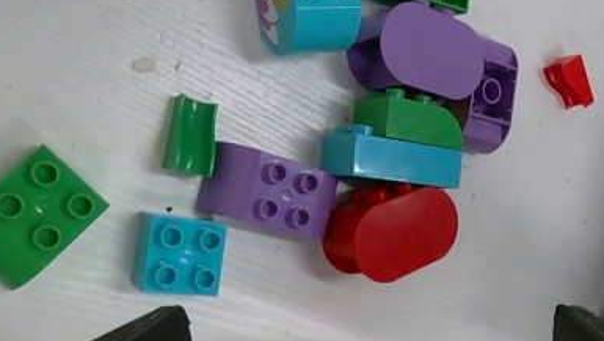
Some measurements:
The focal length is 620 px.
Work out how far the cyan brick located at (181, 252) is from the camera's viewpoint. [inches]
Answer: Roughly 10 in
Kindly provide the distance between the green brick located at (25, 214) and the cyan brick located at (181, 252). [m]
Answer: Roughly 0.06 m
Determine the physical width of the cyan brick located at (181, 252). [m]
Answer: Roughly 0.03 m
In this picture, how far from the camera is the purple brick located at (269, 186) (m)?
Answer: Roughly 0.27 m
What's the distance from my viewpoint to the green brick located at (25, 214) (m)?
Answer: Roughly 0.22 m
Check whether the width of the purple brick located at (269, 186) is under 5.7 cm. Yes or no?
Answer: Yes
